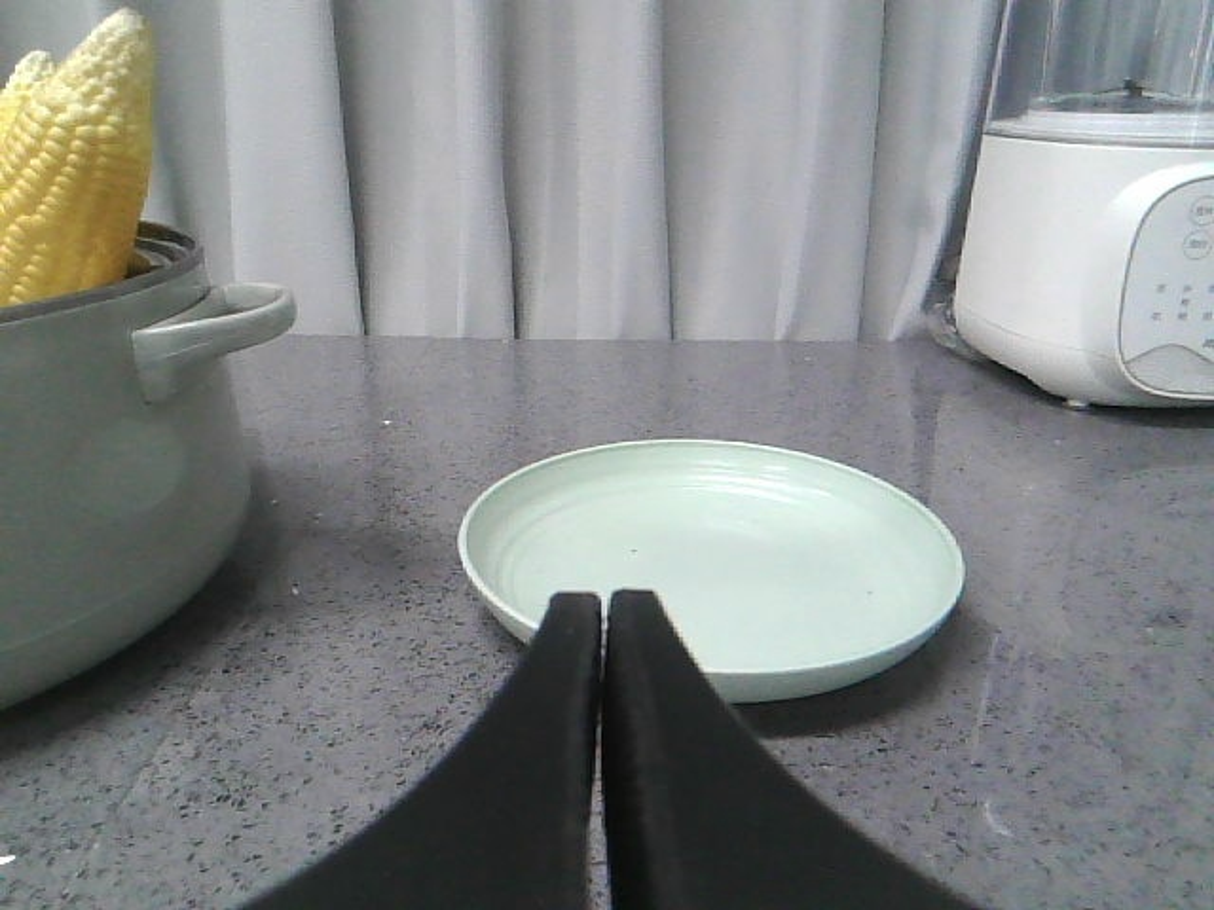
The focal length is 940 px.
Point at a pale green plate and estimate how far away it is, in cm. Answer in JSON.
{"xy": [799, 573], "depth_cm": 39.8}
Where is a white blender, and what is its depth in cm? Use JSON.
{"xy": [1085, 279], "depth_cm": 56.9}
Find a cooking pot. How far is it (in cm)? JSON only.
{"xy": [124, 469], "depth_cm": 30.7}
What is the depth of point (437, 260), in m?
0.770
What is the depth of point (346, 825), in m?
0.271
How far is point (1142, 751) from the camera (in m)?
0.306
